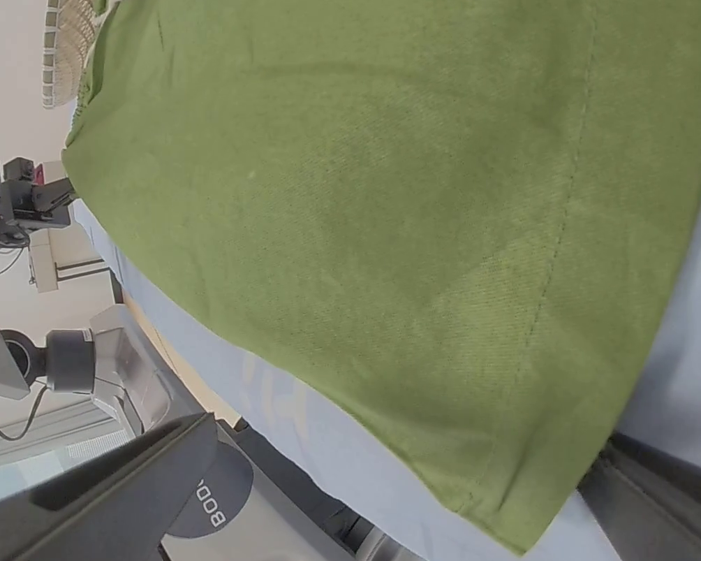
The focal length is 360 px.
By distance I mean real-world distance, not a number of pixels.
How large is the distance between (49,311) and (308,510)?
3.430 m

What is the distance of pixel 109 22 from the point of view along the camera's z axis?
0.240m

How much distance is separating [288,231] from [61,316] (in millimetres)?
3547

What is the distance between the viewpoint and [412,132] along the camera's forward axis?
75mm

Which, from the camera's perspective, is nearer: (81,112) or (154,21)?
(154,21)

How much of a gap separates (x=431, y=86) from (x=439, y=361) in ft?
0.203

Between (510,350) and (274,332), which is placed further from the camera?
(274,332)

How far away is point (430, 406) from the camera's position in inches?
3.40

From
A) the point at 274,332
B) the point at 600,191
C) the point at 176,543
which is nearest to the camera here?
the point at 600,191

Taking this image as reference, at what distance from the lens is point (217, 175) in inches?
5.25

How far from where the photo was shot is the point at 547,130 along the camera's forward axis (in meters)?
0.056

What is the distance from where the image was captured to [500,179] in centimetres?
6.5

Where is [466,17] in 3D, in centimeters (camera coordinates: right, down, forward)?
(2.2, -5.1, 5.7)

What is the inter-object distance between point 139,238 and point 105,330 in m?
0.325

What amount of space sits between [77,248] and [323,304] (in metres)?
3.451

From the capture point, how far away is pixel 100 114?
25.7cm

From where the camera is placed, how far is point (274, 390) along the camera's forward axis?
0.509 ft

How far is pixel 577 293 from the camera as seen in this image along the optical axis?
59mm

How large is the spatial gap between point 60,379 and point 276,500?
0.354m

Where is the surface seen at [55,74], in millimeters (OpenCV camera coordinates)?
(-415, -271, 369)

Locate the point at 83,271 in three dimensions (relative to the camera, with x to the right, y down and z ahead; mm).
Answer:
(-2296, -34, 2714)

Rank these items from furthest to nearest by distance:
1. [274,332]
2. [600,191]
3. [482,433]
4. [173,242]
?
1. [173,242]
2. [274,332]
3. [482,433]
4. [600,191]

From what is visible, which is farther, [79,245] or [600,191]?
[79,245]
